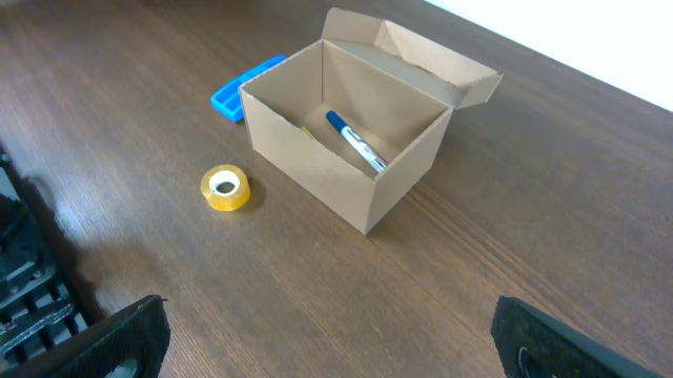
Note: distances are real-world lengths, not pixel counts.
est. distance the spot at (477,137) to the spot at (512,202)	0.109 m
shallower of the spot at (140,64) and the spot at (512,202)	the spot at (512,202)
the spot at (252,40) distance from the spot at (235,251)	0.413 m
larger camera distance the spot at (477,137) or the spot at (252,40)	the spot at (252,40)
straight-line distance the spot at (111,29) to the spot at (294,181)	0.498 m
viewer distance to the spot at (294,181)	0.425 m
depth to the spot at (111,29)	0.622 m
